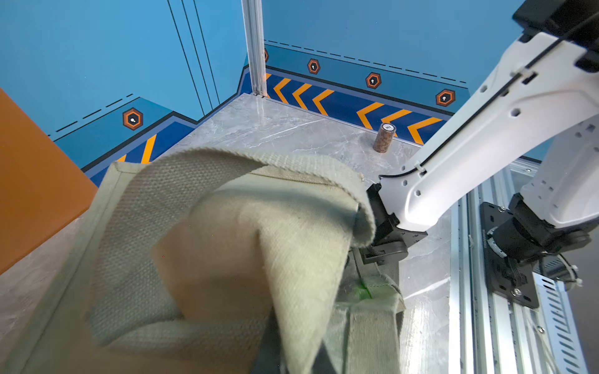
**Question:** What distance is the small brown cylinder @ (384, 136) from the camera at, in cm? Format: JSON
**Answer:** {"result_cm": 55.8}

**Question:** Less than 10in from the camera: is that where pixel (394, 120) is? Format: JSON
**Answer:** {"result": false}

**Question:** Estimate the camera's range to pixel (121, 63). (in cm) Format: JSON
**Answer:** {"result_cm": 42.0}

